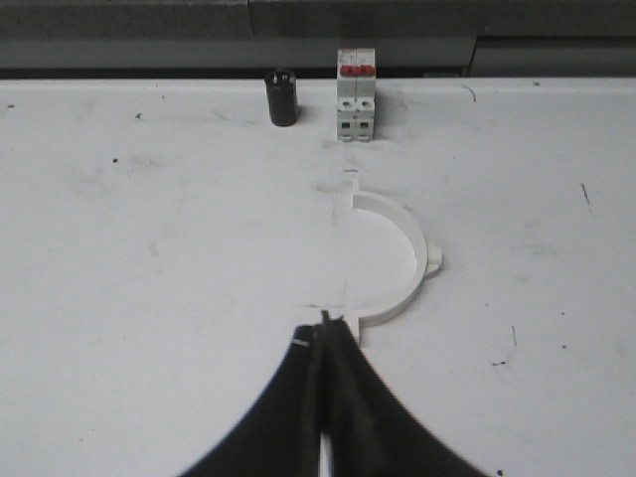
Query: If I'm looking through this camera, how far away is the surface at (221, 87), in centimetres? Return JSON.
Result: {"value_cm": 53.9}
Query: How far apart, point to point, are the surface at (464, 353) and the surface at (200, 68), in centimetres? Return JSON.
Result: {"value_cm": 40.8}
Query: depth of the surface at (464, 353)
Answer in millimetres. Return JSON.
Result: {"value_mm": 360}
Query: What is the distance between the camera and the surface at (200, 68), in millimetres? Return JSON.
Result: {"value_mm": 552}
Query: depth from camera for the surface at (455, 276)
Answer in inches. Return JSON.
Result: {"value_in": 15.6}
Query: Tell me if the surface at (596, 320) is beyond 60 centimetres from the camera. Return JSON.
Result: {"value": false}
